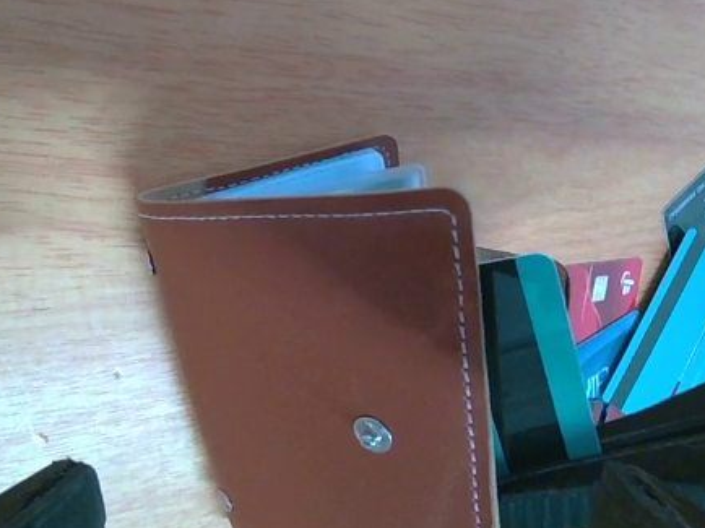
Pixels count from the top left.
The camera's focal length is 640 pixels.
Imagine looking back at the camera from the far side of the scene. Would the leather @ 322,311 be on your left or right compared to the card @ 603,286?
Right

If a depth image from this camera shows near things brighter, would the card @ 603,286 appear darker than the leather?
Yes

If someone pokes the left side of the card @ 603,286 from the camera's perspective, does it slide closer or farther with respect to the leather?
Farther

